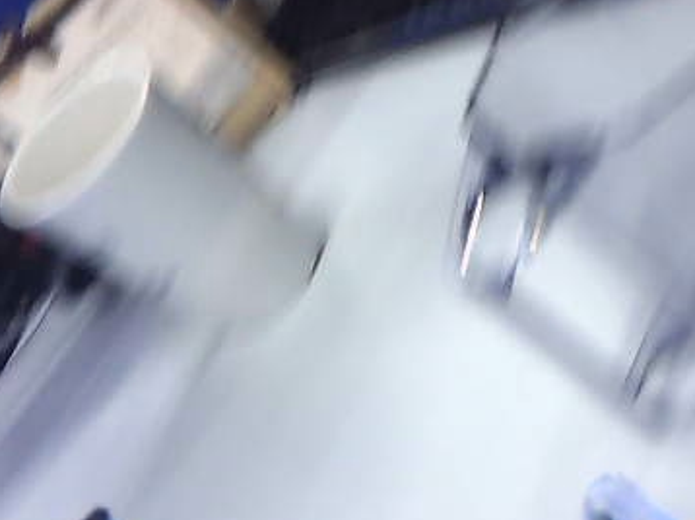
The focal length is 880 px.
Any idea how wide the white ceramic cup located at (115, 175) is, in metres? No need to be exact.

0.08 metres

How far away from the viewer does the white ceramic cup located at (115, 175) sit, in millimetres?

358 millimetres

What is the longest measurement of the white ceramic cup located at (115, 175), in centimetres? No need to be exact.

13 centimetres

